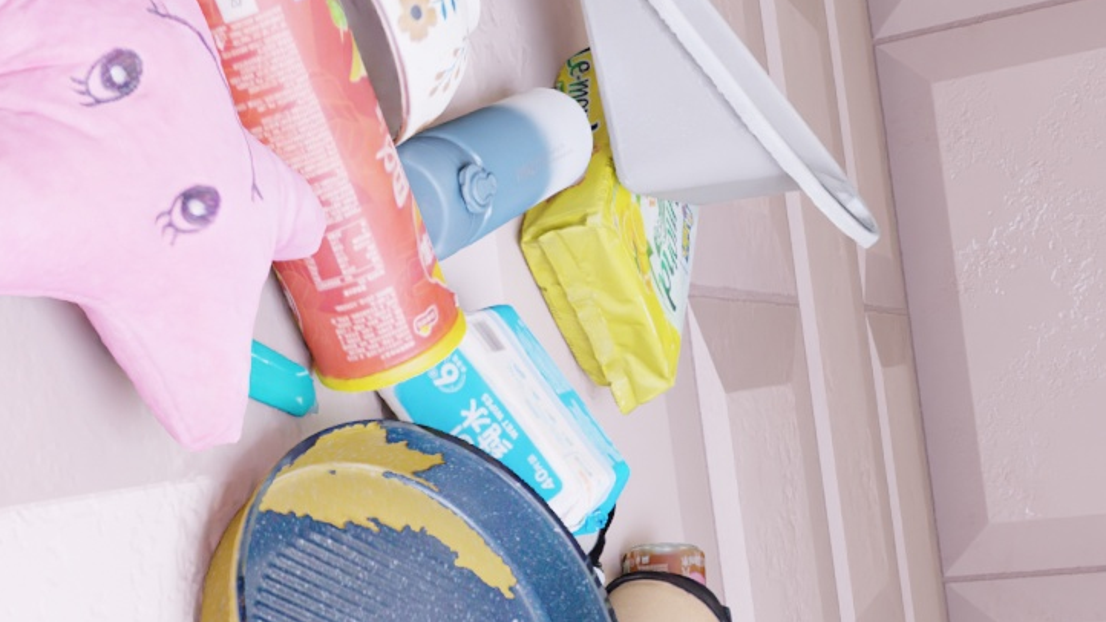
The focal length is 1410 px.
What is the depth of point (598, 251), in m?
0.925
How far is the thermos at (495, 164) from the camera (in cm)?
75.6
